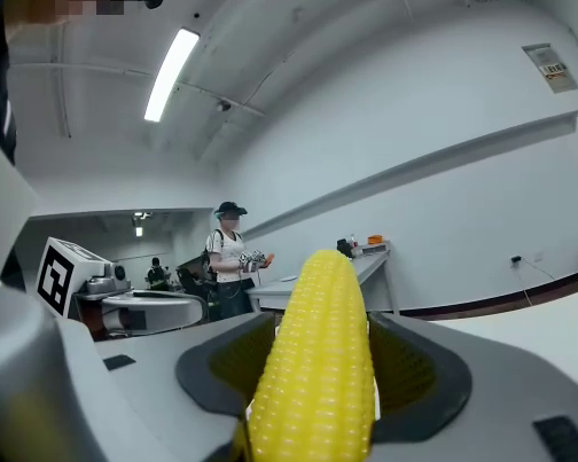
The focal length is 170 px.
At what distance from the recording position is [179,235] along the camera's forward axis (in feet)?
18.048

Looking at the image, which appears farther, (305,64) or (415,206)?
(305,64)

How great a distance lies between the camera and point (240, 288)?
1438 millimetres

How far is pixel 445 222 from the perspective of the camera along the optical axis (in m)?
1.121

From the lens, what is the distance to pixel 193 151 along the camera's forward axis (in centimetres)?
313.1

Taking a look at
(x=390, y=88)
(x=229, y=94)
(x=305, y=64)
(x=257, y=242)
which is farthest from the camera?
(x=257, y=242)

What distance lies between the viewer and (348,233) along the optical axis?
1.815 metres

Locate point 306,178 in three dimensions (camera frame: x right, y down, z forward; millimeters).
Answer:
(201, -630, 2006)

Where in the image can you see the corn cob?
[311, 381]

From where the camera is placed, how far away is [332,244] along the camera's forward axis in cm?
197.8

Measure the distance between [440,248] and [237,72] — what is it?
10.020 feet

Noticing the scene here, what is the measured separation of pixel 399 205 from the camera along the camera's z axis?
1.398 meters

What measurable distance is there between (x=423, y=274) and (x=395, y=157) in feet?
3.725

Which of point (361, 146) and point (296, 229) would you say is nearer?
point (361, 146)

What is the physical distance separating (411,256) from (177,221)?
20.669 feet

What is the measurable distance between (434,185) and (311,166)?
1.318 m

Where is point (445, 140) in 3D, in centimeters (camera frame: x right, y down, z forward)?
(125.1, -75.5, 96.0)

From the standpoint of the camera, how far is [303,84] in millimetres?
1861
